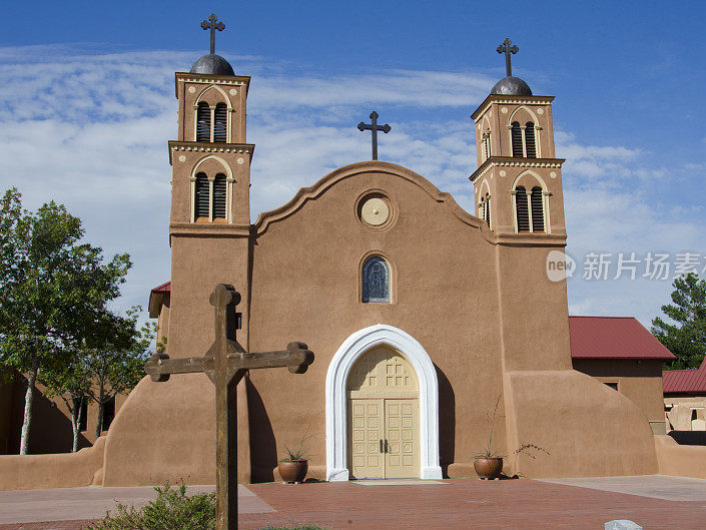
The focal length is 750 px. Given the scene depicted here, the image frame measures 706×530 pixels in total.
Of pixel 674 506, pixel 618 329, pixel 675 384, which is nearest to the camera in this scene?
pixel 674 506

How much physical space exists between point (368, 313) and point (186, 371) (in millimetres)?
11692

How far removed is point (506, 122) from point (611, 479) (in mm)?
10389

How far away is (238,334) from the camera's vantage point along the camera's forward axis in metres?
18.7

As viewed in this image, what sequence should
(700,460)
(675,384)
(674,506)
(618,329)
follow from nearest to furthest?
1. (674,506)
2. (700,460)
3. (618,329)
4. (675,384)

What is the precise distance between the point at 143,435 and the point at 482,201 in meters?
11.9

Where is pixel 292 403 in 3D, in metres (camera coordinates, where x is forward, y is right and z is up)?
(18.67, -1.50, -3.45)

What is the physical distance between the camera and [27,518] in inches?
470

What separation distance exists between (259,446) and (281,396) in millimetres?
1316

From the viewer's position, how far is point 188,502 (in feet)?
27.2

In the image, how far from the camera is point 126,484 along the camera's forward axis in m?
17.0

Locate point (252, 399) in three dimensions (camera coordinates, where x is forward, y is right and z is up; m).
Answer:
(18.44, -2.47, -3.31)

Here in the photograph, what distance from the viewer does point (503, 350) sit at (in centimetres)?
2009

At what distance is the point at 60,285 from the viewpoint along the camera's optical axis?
66.3 feet

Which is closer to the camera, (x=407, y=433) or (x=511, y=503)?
(x=511, y=503)

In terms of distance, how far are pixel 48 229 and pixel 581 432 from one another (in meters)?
15.4

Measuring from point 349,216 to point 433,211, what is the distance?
238 cm

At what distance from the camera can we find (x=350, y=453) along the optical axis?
18814mm

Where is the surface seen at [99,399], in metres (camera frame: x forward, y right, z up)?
(30.01, -10.13, -5.37)

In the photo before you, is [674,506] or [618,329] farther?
[618,329]

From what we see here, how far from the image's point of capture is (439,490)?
52.1ft

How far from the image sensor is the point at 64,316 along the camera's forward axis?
66.4 feet
